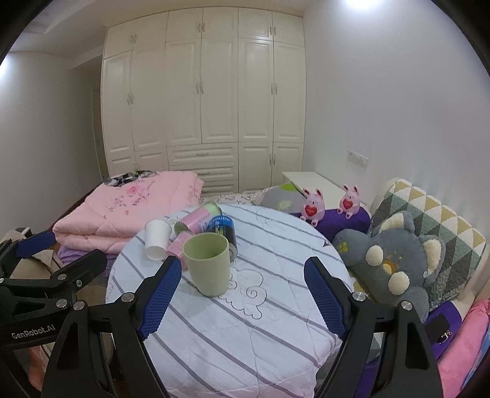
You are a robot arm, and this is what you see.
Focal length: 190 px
Please say whether the pale green cup at (206, 253) appears left or right of the grey plush bear at (395, 263) in the photo.
Answer: Left.
Is the CoolTowel can at (222, 224) positioned on the right or on the left of the grey plush bear at (395, 263), as seen in the image?
Answer: Left.
Is the pale green cup at (206, 253) under 9 cm wide? True or false?
Answer: True.
The pale green cup at (206, 253) is the target. Does the grey plush bear at (395, 263) need to go farther from the camera or closer to it to reach it? Answer with one word.
Answer: Closer.
